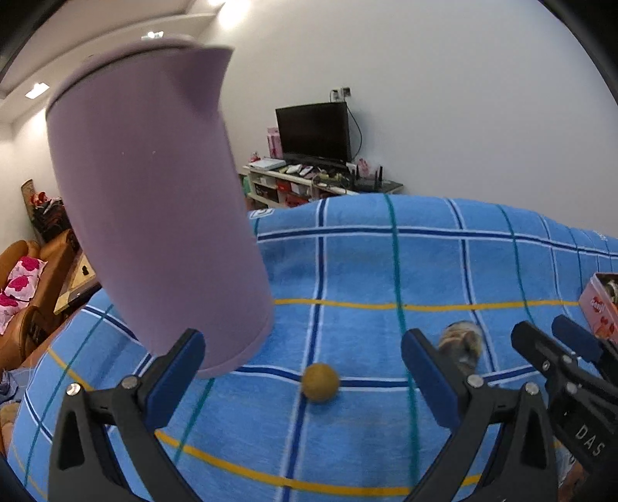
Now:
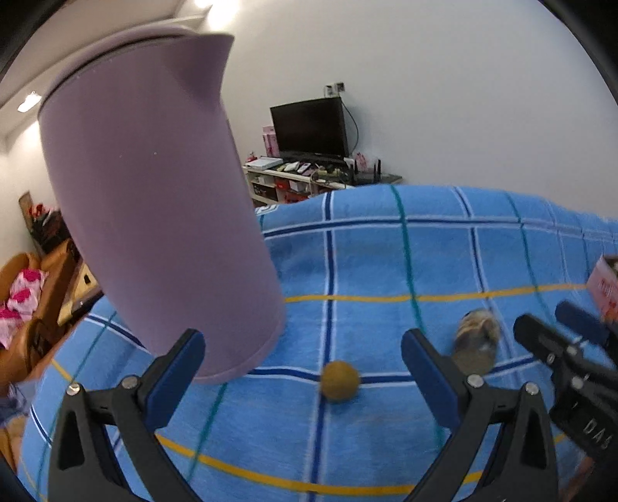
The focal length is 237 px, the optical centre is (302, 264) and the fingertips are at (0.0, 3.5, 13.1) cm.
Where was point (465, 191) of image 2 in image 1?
[458, 203]
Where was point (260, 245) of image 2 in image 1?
[254, 248]
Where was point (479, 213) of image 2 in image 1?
[471, 226]
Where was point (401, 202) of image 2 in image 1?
[394, 212]
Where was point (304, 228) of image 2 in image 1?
[297, 233]
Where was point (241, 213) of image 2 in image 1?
[237, 216]
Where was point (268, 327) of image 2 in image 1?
[256, 327]
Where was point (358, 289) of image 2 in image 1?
[347, 295]
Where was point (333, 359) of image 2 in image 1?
[316, 362]
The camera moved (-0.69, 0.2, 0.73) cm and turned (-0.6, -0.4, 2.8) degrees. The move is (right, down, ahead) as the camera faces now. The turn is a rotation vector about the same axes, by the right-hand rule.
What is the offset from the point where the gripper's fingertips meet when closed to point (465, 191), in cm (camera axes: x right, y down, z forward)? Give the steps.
Same point in image 1: (458, 203)
Lens distortion: too large to triangulate
Depth ≈ 21.8 cm
Right of the camera ≈ 19.0 cm
Down from the camera ≈ -8.4 cm
Offset = (right, down, depth) − fingertips = (19.0, -8.4, 21.8) − (0.0, 3.5, 13.1) = (19.0, -11.9, 8.7) cm
Would closing now pinch that exact spot? no
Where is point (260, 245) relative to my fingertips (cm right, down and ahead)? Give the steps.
Same point in image 1: (254, 248)
Lens distortion: small
With the camera's turn undone = (254, 248) rotated by (0.6, 0.4, -2.8) degrees = (255, 248)
Parallax in x = 255 − 260 = -5 px, too small to triangulate
Depth ≈ 16.7 cm
Right of the camera = (x − centre x) × depth ÷ focal length = (260 − 302) × 16.7 ÷ 237 = -3.0 cm
Down from the camera = (y − centre y) × depth ÷ focal length = (245 − 264) × 16.7 ÷ 237 = -1.3 cm
Offset = (right, down, depth) − fingertips = (-3.0, -1.3, 16.7) − (0.0, 3.5, 13.1) = (-3.0, -4.8, 3.6) cm
Would closing now pinch that exact spot? no
